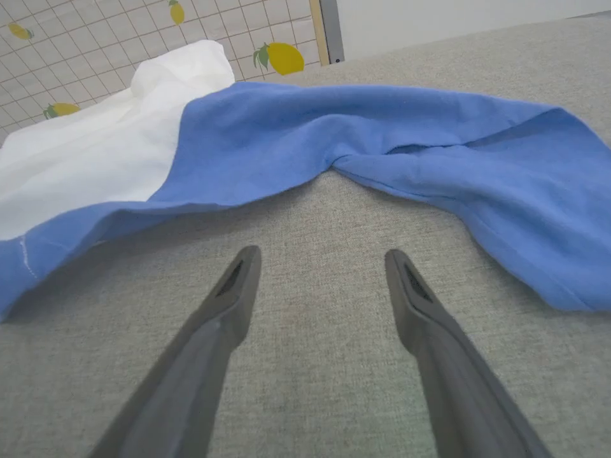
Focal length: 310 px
Is pixel <437, 278> more in the foreground than pixel <265, 48>?
A) No
B) Yes
B
How far into the scene is pixel <466, 65>, counting from the camera?
A) 137.4 cm
B) 25.3 cm
C) 44.4 cm
D) 78.1 cm
B
Straight-line distance, pixel <576, 214> to pixel <334, 77>?
A) 23.0 cm
B) 14.6 cm
A
Compute the depth of pixel <334, 77> in camera coordinates.
A) 29.1 cm
B) 13.3 cm
C) 6.1 cm
A
Who is nearer to the camera, pixel <547, 16> or pixel <576, 214>?
A) pixel <576, 214>
B) pixel <547, 16>
A
